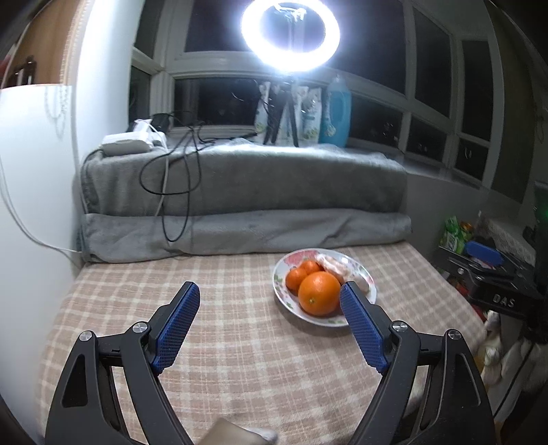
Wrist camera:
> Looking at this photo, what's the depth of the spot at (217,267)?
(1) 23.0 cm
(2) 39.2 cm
2
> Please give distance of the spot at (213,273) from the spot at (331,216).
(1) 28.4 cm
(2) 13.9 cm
1
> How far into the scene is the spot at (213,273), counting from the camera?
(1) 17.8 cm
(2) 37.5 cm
2
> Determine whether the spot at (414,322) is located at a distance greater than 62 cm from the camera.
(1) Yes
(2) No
2
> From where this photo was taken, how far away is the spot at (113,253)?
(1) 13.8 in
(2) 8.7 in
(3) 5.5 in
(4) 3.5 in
1
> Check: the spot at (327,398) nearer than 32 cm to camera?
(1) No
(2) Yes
2
